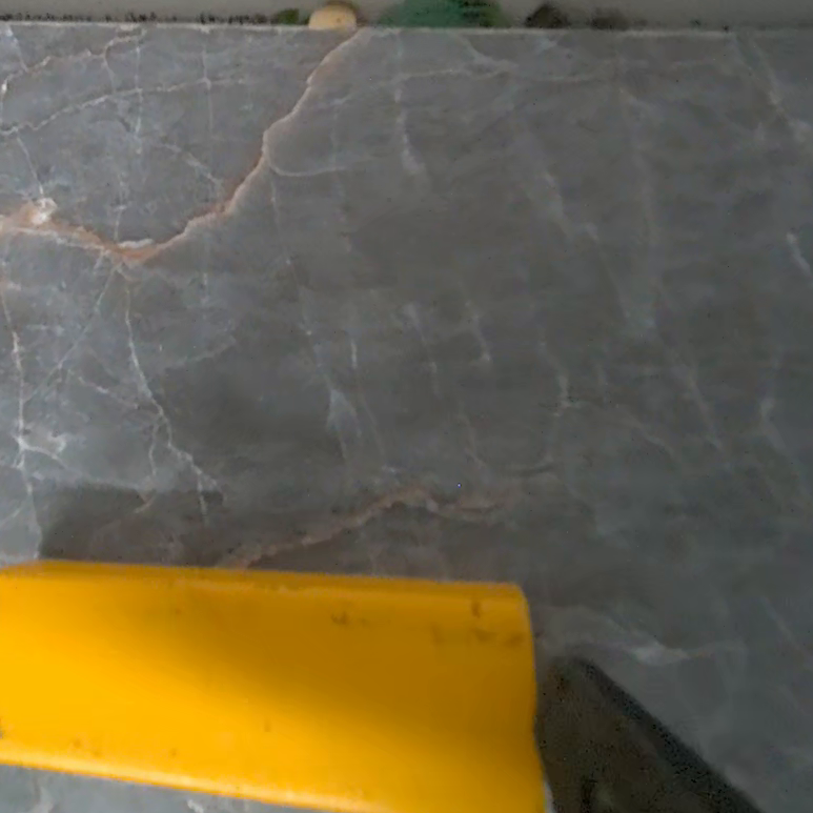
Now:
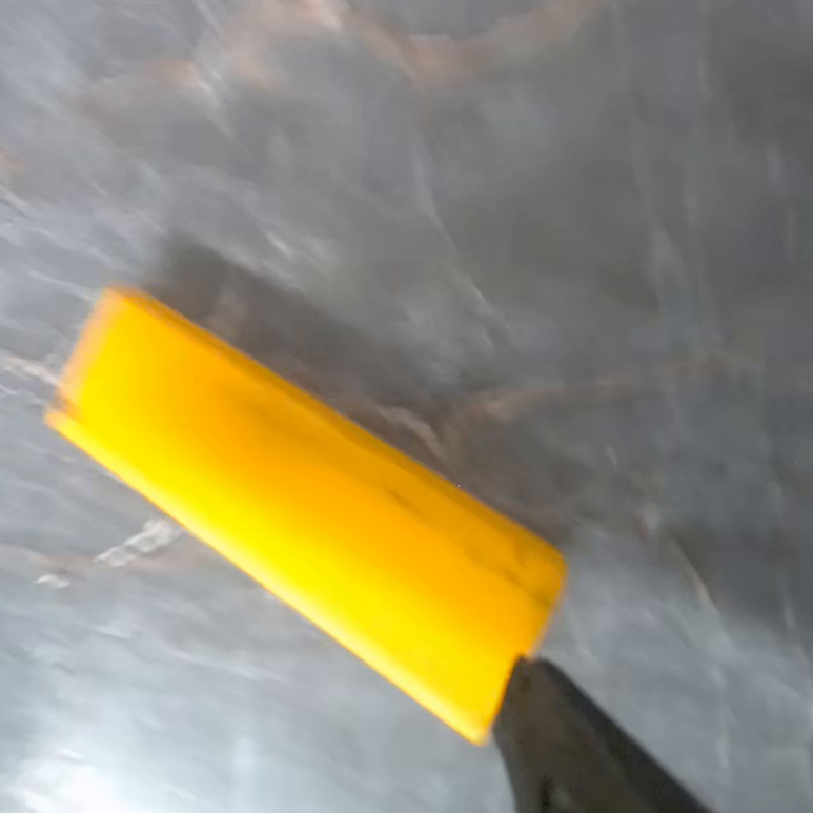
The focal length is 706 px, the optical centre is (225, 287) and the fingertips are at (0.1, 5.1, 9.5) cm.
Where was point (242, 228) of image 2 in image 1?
out of view
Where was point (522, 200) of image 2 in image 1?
[221, 375]
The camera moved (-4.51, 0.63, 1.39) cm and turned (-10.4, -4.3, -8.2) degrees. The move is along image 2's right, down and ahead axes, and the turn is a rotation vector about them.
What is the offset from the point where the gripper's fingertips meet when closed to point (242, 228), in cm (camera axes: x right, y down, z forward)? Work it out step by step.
Match in image 1: out of view, so can't triangulate
Depth ≈ 14.9 cm
Right of the camera ≈ 0.4 cm
Down from the camera ≈ -1.1 cm
From the fingertips = (right, down, depth) − fingertips = (0.4, -1.1, 14.9) − (0.1, 5.1, 9.5) = (0.3, -6.2, 5.4) cm
Would closing now pinch that exact spot? no
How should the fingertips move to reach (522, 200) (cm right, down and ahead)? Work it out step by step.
Match in image 1: (221, 375)
Lens distortion: small
Corrected for the turn = (221, 375) rotated by (10.4, 4.3, 8.2) degrees = (271, 249)
Shift in x = 271 − 522 = -251 px
Pixels from centre = 271 − 225 = 46 px
Depth = (focal length × move right − pixels from centre × move ahead) ÷ shift = (706 × (-4.51) − 46 × 1.39) ÷ (-251) = (-3184.06 − 63.94) ÷ (-251) = -3248 ÷ (-251) = 12.9 cm
Right of the camera = (x − centre x) × depth ÷ focal length = (522 − 225) × 12.9 ÷ 706 = 5.4 cm
Down from the camera = (y − centre y) × depth ÷ focal length = (200 − 287) × 12.9 ÷ 706 = -1.6 cm
From the fingertips = (right, down, depth) − fingertips = (5.4, -1.6, 12.9) − (0.1, 5.1, 9.5) = (5.3, -6.7, 3.4) cm
Would closing now pinch that exact spot? no
